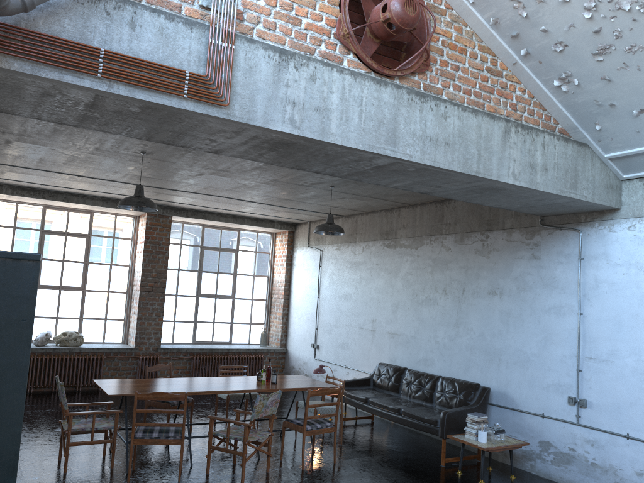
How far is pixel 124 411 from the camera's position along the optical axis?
9.48 meters

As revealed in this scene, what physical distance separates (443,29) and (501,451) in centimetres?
573

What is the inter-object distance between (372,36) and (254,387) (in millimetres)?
4653

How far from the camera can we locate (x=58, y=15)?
11.7 feet

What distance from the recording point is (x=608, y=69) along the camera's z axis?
5.40 m

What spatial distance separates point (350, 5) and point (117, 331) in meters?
9.54

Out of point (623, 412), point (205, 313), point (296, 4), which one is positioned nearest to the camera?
point (296, 4)

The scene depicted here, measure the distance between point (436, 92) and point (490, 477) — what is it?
16.0ft

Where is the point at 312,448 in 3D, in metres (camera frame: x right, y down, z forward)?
(-0.12, 2.83, 7.61)

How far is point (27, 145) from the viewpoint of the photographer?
24.2 feet

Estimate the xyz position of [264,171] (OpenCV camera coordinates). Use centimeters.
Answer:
(-83, -101, 804)

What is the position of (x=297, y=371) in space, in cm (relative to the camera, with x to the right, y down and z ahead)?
(-58, 303, 1301)

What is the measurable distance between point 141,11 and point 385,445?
6.81 metres

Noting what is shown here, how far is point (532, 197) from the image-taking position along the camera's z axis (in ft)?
20.8

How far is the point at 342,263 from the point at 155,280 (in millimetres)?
4051

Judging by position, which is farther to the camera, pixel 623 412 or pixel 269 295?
pixel 269 295

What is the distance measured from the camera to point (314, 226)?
13025mm

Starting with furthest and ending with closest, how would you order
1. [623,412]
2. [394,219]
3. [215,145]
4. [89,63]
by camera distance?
[394,219] → [623,412] → [215,145] → [89,63]

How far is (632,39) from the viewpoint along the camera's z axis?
16.4ft

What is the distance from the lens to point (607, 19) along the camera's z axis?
4931 millimetres

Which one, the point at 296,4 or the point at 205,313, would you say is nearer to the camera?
the point at 296,4

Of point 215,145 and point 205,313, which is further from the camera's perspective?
point 205,313

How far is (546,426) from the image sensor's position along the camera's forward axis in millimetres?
7276
